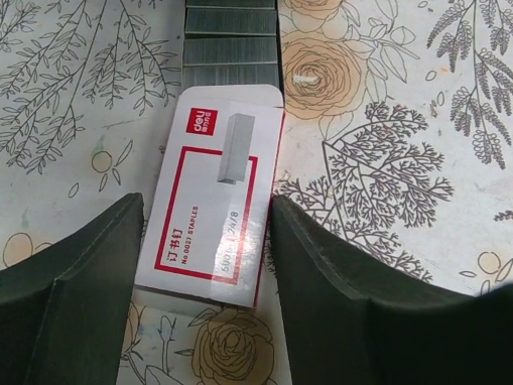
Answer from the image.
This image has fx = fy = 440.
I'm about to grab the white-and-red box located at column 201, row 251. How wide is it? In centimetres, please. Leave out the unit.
3.8

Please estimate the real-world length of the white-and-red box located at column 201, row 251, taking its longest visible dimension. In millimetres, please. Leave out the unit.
74

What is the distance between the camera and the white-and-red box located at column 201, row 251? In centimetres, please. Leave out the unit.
13.7

